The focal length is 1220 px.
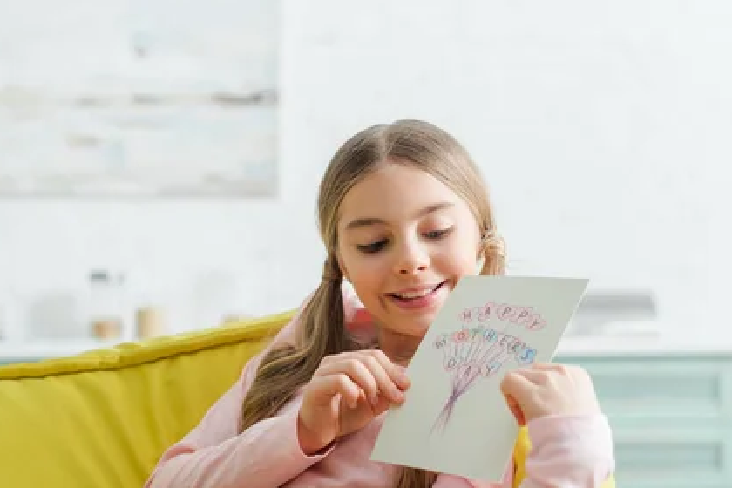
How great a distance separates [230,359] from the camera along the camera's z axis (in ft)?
5.60

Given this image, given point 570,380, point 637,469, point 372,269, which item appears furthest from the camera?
point 637,469

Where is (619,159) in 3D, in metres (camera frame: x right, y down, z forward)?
(0.80, -0.27, 3.92)

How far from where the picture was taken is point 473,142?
12.7 feet

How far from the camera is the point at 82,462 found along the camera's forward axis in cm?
156

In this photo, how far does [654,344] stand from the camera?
10.8 feet

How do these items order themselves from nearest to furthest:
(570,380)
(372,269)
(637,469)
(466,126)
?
(570,380) < (372,269) < (637,469) < (466,126)

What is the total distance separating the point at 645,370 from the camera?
3285 mm

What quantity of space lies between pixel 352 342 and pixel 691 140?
2597 mm

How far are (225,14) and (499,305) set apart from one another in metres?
2.69

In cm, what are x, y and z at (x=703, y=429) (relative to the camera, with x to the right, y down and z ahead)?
(89, 49, 328)

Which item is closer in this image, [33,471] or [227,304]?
[33,471]

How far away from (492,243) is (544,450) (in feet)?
1.40

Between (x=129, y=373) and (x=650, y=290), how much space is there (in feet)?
8.26

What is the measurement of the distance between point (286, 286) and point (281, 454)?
2.39m

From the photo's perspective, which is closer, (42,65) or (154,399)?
(154,399)

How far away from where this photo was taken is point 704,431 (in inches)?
129

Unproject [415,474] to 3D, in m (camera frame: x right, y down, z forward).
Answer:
(0.06, 0.27, 1.42)

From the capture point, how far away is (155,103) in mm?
3776

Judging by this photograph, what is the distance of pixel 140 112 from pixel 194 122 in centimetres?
17

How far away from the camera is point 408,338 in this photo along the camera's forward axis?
61.6 inches

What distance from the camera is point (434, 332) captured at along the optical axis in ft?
4.42

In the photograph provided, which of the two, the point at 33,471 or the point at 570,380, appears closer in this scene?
the point at 570,380
